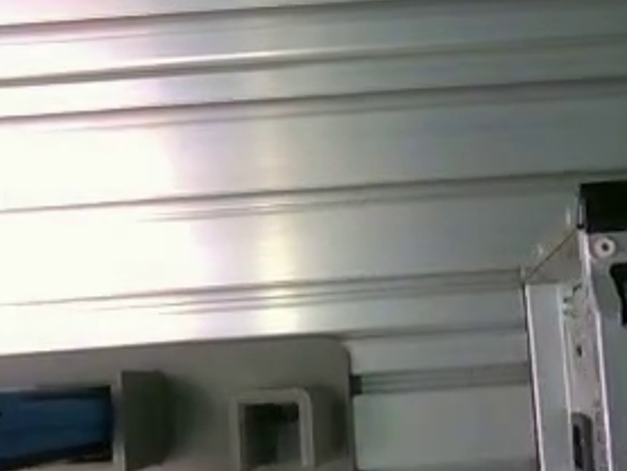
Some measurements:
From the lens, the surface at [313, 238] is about 0.385 meters away.
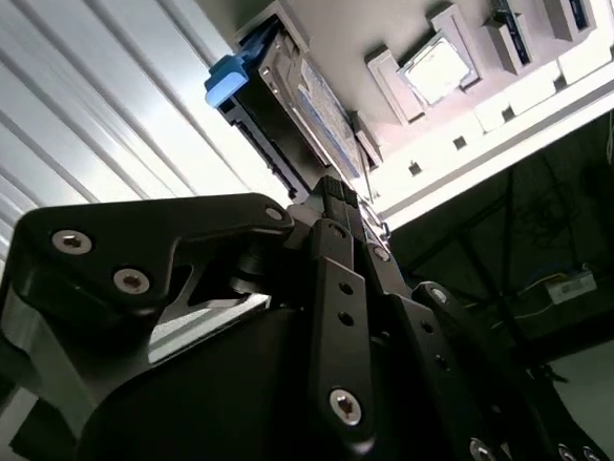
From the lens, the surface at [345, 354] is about 0.075 meters away.
